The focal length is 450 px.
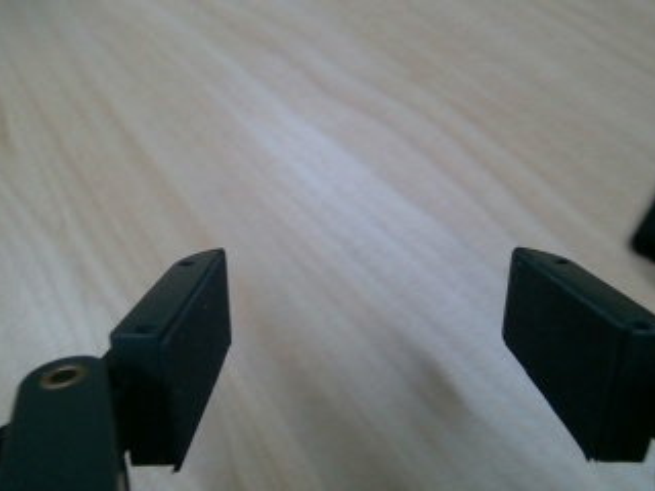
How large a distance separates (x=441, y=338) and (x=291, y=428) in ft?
0.16

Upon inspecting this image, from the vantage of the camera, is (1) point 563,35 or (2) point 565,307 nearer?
(2) point 565,307

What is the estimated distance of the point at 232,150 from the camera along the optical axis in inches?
6.37

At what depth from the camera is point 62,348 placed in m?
0.13

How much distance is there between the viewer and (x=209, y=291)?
0.276 ft

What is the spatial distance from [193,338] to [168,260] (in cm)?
7.3

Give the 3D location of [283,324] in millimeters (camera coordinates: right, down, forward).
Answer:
(-13, 23, 132)

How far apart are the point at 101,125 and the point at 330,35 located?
0.329ft

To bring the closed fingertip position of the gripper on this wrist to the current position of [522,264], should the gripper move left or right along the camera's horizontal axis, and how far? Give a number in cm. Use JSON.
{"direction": "right", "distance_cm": 3.1}

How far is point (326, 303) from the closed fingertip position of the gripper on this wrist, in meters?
0.03

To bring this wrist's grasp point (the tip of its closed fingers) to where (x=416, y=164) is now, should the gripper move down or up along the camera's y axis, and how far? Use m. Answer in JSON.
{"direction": "up", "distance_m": 0.035}

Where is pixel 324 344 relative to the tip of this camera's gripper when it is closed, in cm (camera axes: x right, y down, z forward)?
(-1.0, 2.2, 1.7)

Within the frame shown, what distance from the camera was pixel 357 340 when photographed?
5.12 inches

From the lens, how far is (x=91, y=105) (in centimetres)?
17.2

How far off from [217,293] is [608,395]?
0.07 meters

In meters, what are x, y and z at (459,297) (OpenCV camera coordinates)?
(0.040, 0.016, 0.136)

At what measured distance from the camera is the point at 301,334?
0.13 m

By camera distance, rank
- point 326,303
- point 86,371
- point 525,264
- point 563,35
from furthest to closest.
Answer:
point 563,35, point 326,303, point 525,264, point 86,371

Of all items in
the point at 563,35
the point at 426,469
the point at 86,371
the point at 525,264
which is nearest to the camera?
the point at 86,371

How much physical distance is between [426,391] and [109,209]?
117 mm

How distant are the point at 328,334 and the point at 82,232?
88 millimetres

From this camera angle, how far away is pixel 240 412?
0.12 meters

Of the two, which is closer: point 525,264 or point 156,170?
point 525,264

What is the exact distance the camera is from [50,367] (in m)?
0.06

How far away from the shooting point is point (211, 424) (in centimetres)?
12.0

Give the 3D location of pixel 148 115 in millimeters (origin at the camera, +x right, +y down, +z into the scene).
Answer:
(-68, -50, 170)

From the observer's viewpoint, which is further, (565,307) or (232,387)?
(232,387)
